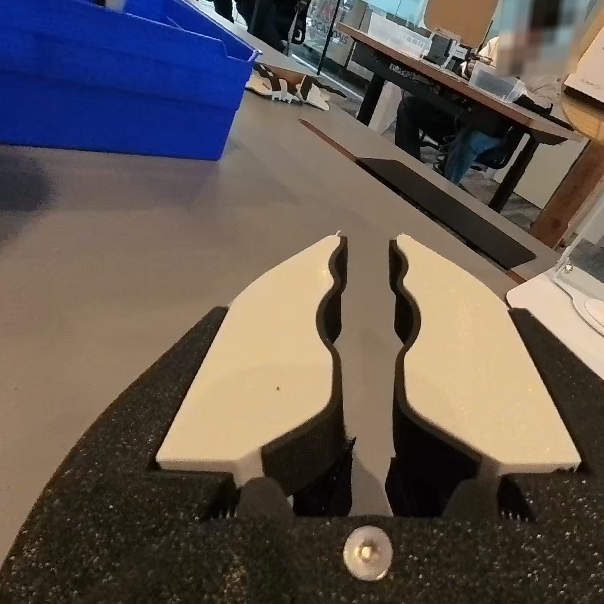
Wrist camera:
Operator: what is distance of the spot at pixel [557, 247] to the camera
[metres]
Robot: The spot at pixel [557, 247] sits about 2.217 metres away.
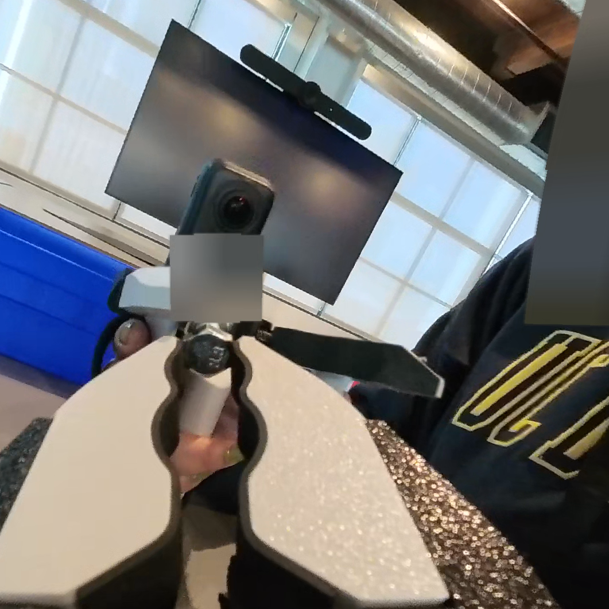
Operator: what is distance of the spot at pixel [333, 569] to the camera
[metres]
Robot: The spot at pixel [333, 569] sits about 0.064 metres away.
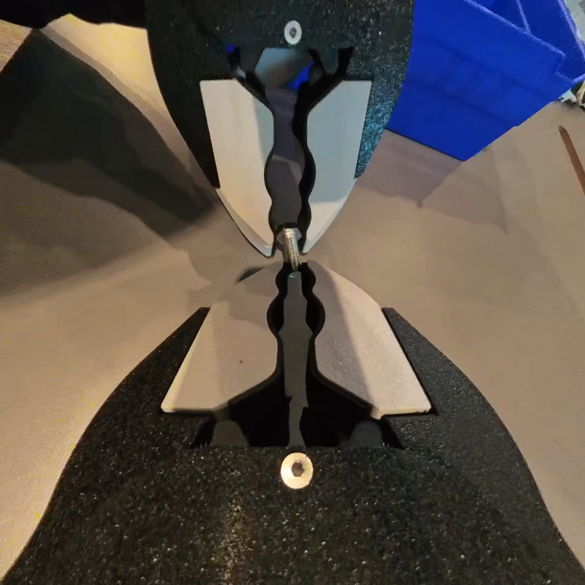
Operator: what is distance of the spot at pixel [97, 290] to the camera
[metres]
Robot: The spot at pixel [97, 290] sits about 0.146 metres away.
